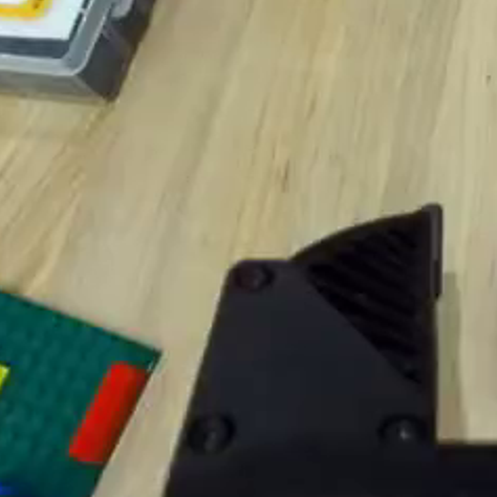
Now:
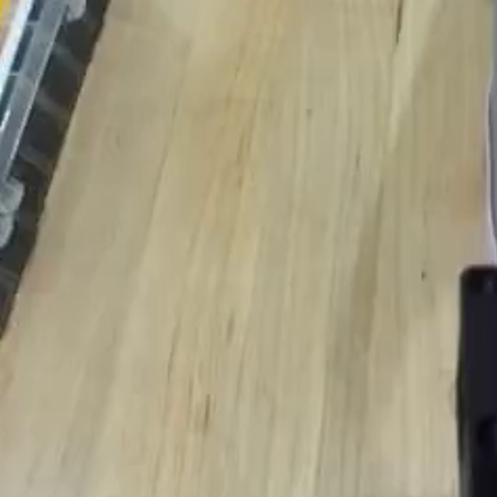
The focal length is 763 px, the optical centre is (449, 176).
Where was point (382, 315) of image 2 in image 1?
[447, 107]
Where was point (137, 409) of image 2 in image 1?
[227, 164]
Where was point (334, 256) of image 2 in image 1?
[409, 56]
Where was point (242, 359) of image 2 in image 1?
[320, 132]
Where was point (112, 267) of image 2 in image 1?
[213, 49]
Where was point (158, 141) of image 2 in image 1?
out of view
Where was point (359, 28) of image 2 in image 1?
out of view
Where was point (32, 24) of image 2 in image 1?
out of view
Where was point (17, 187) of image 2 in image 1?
out of view
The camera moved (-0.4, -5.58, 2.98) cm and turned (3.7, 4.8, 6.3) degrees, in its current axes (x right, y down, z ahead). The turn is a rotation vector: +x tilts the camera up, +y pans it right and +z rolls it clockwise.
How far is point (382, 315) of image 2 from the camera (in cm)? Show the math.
In image 1: (447, 107)
Lens distortion: small
Without the rotation = (447, 107) rotated by (-3.7, -4.8, -6.3) degrees = (378, 160)
Shift in y = 160 − 315 = -155 px
Pixels from centre = 160 − 176 = -16 px
Depth = (focal length × move down − pixels from centre × move ahead) / shift = (763 × (-5.58) − (-16) × 2.98) / (-155) = (-4257.54 − (-47.68)) / (-155) = -4209.86 / (-155) = 27.2 cm
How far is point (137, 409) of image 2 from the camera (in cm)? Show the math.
In image 1: (227, 164)
Lens distortion: small
Without the rotation = (227, 164) rotated by (-3.7, -4.8, -6.3) degrees = (158, 242)
Shift in y = 242 − 409 = -167 px
Pixels from centre = 242 − 176 = 66 px
Depth = (focal length × move down − pixels from centre × move ahead) / shift = (763 × (-5.58) − 66 × 2.98) / (-167) = (-4257.54 − 196.68) / (-167) = -4454.22 / (-167) = 26.7 cm
